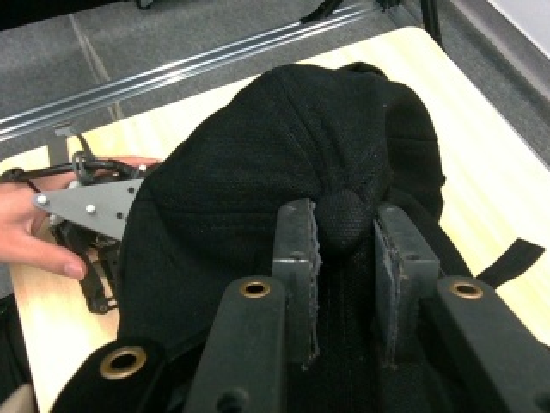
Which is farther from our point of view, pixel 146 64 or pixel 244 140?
pixel 146 64

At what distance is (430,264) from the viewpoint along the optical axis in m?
0.075

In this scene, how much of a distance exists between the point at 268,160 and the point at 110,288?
25.9cm

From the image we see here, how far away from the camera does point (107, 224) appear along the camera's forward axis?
0.274m

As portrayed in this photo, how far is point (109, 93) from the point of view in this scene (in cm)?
129.0

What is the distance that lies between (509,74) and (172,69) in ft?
3.983

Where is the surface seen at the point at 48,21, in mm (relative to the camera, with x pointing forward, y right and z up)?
(1432, -824, 678)

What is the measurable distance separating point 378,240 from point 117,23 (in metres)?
1.626

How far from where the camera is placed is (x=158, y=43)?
1390 millimetres

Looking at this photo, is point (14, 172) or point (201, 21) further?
point (201, 21)

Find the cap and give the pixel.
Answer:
[513, 258]

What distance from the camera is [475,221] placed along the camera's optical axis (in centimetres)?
40.8

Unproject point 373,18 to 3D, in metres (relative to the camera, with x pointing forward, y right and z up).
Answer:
(1.451, 0.394, 0.748)

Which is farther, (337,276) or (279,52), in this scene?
(279,52)

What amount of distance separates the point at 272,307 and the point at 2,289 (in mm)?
1240

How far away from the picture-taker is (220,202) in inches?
5.16

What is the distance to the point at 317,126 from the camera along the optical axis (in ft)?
0.416

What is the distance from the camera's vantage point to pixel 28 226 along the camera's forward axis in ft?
1.042
